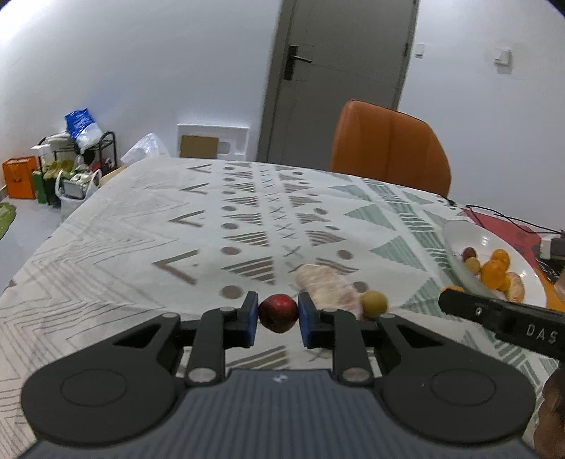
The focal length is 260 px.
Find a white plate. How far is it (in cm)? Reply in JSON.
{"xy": [462, 234], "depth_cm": 33.6}
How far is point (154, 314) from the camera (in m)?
0.182
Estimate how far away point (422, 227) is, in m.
0.378
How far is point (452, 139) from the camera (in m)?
1.043
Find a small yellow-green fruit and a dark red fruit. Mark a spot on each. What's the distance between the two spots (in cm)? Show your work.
Small yellow-green fruit: pixel (373, 302), depth ≈ 21.0 cm
Dark red fruit: pixel (277, 311), depth ≈ 12.6 cm
Difference across the image ≈ 8.3 cm
Depth difference = 21.0 - 12.6 = 8.4 cm
Total distance = √(difference across the image² + depth difference²) = √(8.3² + 8.4²) = 11.8 cm
